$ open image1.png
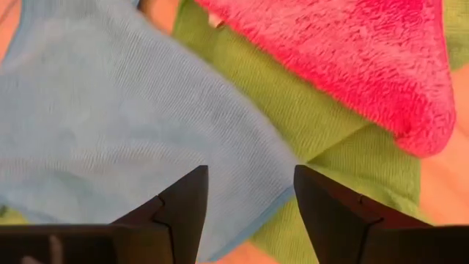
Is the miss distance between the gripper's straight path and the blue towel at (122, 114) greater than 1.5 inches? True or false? true
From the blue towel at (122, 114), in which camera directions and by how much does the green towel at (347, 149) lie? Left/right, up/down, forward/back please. right by 6.1 inches, down by 1.0 inches, back by 0.6 inches
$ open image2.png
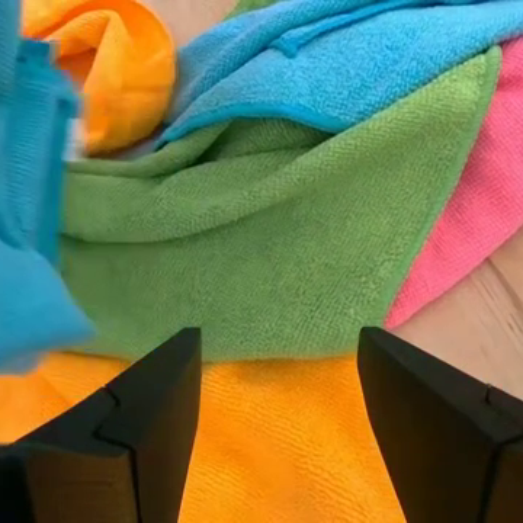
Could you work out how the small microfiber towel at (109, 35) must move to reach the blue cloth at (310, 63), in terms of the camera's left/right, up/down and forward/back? right by 4.1 inches, down by 1.6 inches, back by 2.3 inches
